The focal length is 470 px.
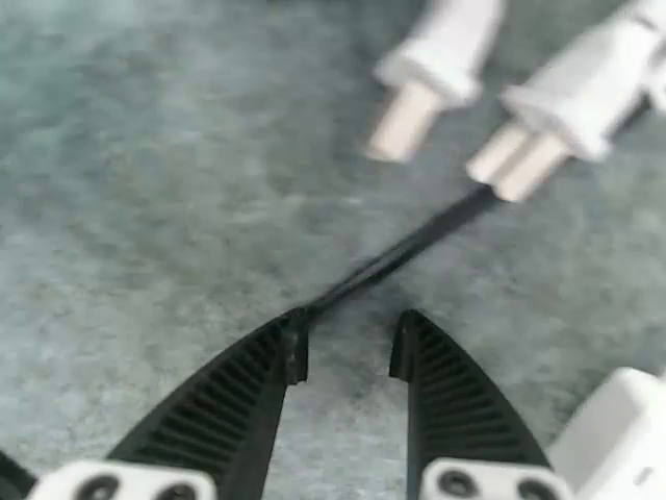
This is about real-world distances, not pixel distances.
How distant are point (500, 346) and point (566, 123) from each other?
0.202 feet

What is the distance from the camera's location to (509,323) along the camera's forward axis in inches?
5.05

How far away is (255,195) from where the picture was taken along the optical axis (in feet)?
0.394

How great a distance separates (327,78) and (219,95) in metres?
0.026

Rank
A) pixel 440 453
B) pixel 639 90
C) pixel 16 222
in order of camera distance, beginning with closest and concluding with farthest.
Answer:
1. pixel 440 453
2. pixel 639 90
3. pixel 16 222

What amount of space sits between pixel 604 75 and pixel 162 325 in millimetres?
124

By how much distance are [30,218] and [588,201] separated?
14.3 cm

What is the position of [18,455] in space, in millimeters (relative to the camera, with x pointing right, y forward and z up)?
(-99, 150, -67)

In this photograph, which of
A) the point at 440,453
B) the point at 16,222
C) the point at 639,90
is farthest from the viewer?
the point at 16,222

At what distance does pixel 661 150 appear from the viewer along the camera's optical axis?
0.115 m

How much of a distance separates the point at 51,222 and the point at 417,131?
9.7 cm

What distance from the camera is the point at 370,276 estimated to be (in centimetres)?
12.8

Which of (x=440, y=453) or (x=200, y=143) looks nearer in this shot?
(x=440, y=453)

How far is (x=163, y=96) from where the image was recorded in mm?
115

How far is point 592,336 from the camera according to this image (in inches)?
5.20

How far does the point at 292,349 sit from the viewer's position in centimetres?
11.3

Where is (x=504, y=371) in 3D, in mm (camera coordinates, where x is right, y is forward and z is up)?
(50, 136, -36)

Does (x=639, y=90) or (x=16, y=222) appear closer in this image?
(x=639, y=90)

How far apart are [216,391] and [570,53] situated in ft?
0.351

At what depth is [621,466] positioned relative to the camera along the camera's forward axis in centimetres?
12.0

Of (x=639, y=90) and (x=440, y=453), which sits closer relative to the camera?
(x=440, y=453)

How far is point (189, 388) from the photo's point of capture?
0.096m

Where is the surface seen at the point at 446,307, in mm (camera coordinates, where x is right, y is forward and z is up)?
(32, 127, -17)
